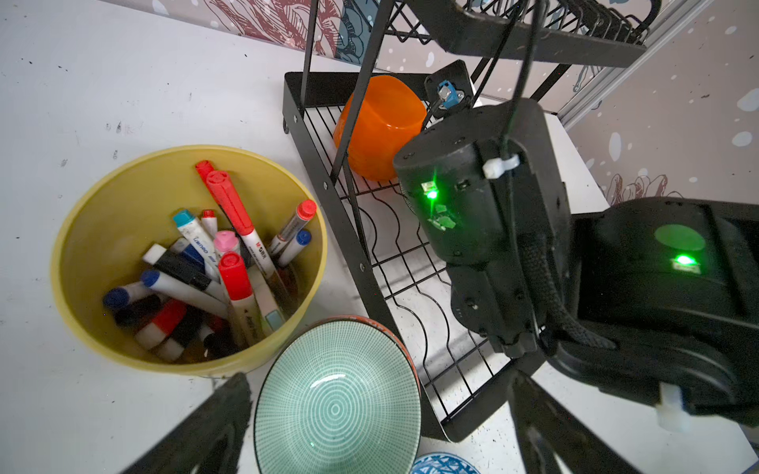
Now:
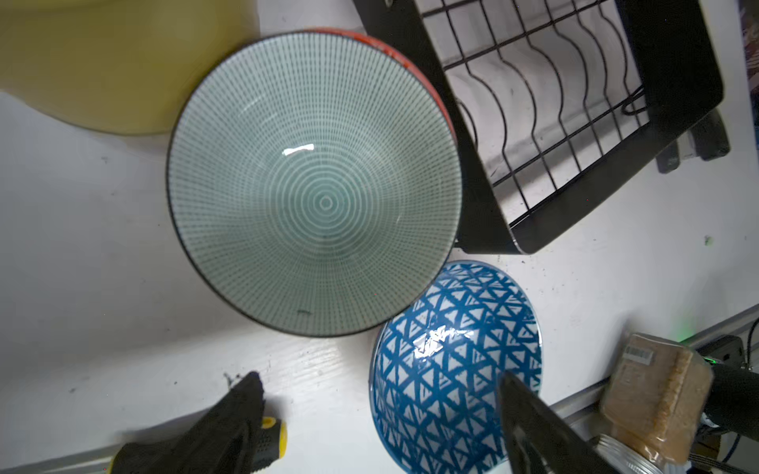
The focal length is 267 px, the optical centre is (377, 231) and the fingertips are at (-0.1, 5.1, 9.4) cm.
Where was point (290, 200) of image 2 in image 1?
[312, 408]
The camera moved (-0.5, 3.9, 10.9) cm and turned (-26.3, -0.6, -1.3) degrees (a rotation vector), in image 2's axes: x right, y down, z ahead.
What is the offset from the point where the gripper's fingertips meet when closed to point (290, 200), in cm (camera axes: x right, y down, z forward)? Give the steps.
In image 1: (312, 408)
Lens distortion: small, but non-square pixels can throw off triangulation
Depth ≈ 14.1 cm
Right of the camera = (x - centre x) × depth / focal length = (290 - 377) × 14.1 / 267 = -4.6 cm
Down from the camera = (y - centre y) × depth / focal length = (200 - 231) × 14.1 / 267 = -1.6 cm
Offset = (right, down, depth) - fingertips = (-4.6, -1.6, 14.1) - (-0.1, 5.1, 9.4) = (-4.5, -6.7, 4.7) cm
Between the fingers? no
